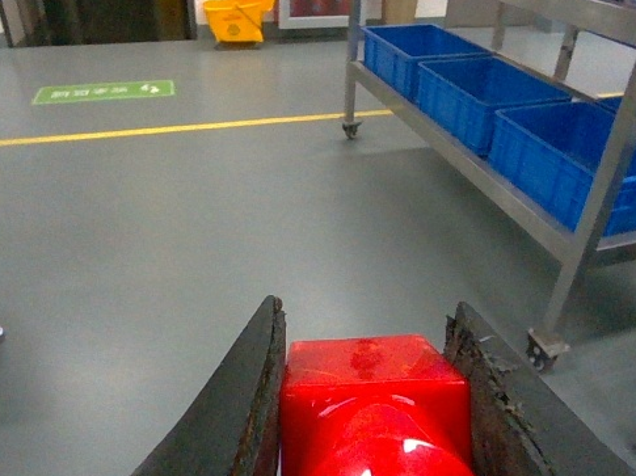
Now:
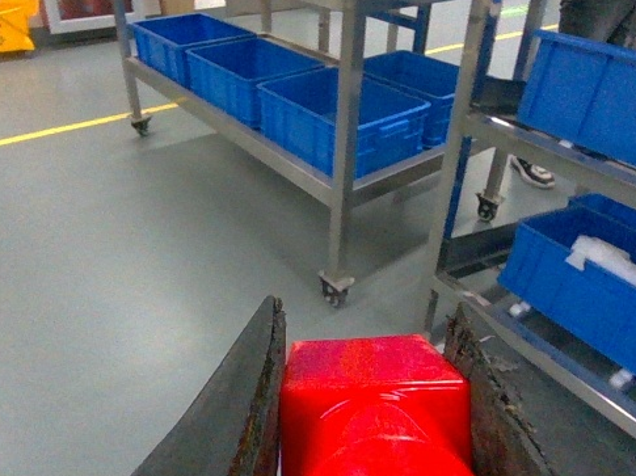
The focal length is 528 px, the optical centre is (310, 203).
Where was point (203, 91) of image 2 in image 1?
[429, 106]
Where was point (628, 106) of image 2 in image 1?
out of view
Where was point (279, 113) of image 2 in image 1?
[516, 145]
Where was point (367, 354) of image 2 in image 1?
on the gripper
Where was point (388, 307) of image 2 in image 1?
[603, 389]
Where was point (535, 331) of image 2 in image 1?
out of view
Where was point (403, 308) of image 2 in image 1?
[622, 396]
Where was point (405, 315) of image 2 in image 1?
[624, 405]
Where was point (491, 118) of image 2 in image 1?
out of view
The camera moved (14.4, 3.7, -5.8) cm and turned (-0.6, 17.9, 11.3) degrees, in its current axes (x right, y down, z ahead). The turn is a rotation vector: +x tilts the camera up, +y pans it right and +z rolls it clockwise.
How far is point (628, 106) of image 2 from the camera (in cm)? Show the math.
Same point in image 1: out of view, so can't triangulate
Depth: about 87.5 cm
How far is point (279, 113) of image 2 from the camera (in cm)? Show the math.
Same point in image 1: (516, 145)
Lens distortion: small
With the camera's turn undone = (516, 145) rotated by (0.6, -17.9, -11.3) degrees = (328, 122)
Parallax in x = 328 - 279 = 49 px
Pixels from centre = 328 - 310 = 18 px
Depth = (focal length * move right - pixels from centre * move ahead) / parallax = (528 * 14.4 - 18 * (-5.8)) / 49 = (7603.2 - (-104.4)) / 49 = 7707.6 / 49 = 157.3 cm
